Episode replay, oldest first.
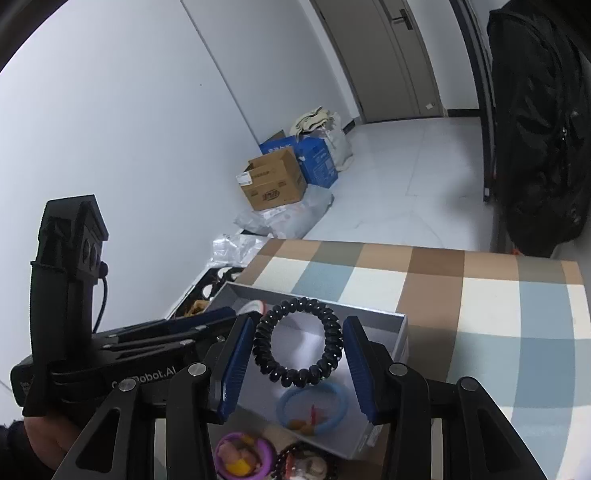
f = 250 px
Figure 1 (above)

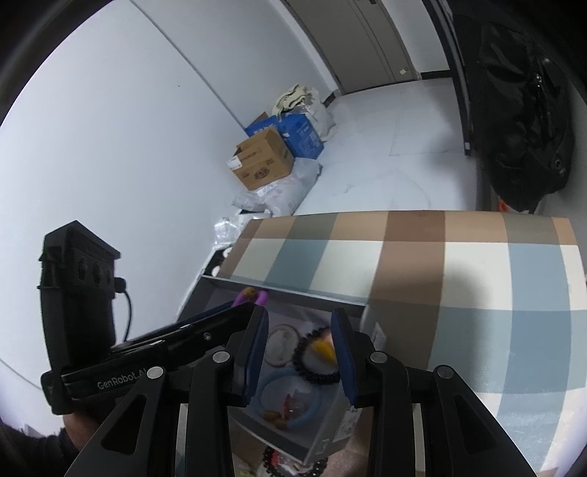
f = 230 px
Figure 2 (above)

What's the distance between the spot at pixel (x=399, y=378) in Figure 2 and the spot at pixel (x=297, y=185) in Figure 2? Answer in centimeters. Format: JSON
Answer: {"estimate_cm": 104}
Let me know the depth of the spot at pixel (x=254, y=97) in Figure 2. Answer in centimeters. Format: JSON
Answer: {"estimate_cm": 118}
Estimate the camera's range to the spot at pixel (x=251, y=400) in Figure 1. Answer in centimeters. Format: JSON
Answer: {"estimate_cm": 19}
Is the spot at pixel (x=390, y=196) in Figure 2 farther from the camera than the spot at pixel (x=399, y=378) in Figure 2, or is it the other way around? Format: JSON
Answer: {"estimate": "spot at pixel (x=390, y=196) in Figure 2"}
